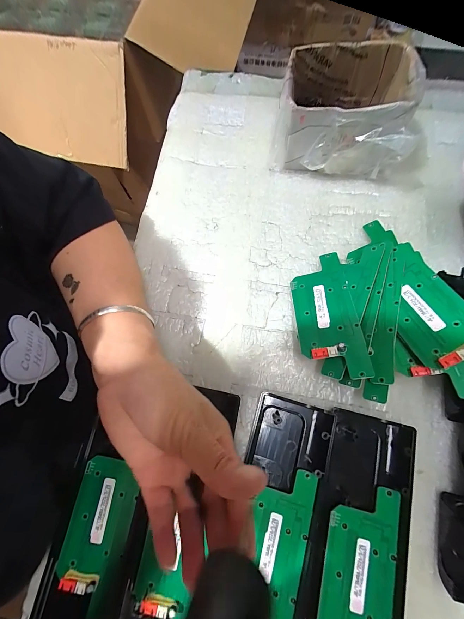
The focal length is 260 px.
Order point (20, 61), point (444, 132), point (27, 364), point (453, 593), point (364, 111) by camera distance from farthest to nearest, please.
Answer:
point (20, 61), point (444, 132), point (364, 111), point (453, 593), point (27, 364)

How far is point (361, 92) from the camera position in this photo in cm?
32.0

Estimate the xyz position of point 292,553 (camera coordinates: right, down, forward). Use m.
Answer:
(0.050, 0.201, 0.216)

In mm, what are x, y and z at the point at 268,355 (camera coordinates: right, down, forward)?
(37, 47, 267)

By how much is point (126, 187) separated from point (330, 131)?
0.882 meters

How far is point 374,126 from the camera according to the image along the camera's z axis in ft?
0.866

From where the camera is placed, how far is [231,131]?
1.133 feet

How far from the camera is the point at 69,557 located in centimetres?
22.0

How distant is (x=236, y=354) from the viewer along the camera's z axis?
0.881 feet

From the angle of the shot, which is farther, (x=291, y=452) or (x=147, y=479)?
(x=291, y=452)

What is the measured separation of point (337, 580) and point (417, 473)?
110mm

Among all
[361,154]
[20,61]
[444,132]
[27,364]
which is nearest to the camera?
[27,364]

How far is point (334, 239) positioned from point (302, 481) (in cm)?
24.6

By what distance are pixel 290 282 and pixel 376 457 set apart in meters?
0.181

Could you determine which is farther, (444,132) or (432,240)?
(444,132)

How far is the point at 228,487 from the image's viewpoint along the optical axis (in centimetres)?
12.8

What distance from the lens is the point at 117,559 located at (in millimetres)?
221

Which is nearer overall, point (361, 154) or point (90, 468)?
point (90, 468)

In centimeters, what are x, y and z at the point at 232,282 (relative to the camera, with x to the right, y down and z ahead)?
(0.1, -3.0, 29.1)

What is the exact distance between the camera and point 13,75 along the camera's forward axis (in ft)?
2.071

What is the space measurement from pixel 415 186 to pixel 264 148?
18.6 cm

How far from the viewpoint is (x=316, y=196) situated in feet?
1.035

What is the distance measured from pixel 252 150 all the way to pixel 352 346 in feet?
0.882
